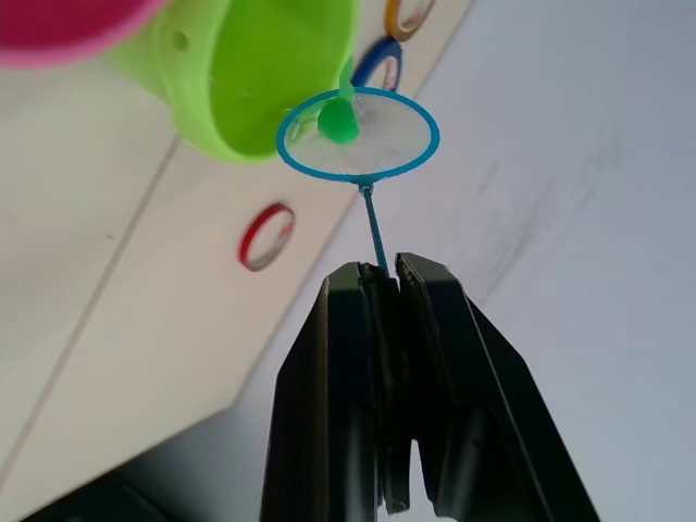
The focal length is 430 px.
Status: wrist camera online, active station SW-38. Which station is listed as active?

The active station is SW-38.

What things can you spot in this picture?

I can see a black gripper, a small blue-rimmed net with a green object in it, a lime green container, a bright pink object, and rolls of tape in red, blue and yellowish-orange.

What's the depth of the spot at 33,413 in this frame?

That's 37.0 cm.

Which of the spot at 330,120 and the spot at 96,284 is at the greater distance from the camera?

The spot at 96,284 is the farther one.

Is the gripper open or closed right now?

Closed on a thin handle

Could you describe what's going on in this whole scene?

A black gripper is holding a small blue-rimmed net by its handle, and a green object appears in the net. Beyond it, a lime green container and a bright pink object sit on a pale surface, with a few rolls of tape nearby. The rest of the background is a plain, light grey-white area.

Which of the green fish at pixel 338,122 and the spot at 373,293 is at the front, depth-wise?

The spot at 373,293.

